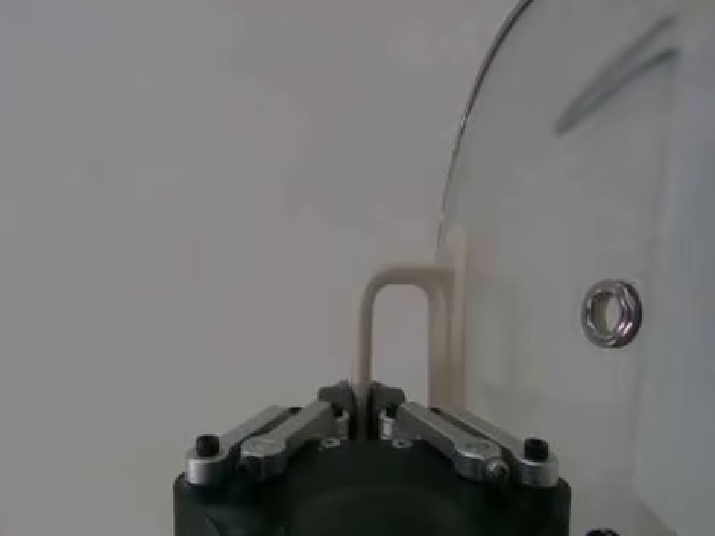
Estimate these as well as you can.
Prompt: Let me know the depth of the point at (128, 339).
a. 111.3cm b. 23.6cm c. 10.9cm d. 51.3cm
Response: d

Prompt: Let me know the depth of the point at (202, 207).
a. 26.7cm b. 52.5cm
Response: b

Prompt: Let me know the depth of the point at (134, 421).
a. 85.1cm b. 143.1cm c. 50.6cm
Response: c

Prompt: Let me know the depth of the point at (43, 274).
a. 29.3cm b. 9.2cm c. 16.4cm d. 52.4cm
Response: d

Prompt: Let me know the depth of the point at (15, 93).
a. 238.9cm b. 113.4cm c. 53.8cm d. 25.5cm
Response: c

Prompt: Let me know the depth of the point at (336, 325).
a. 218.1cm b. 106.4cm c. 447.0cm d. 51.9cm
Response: d

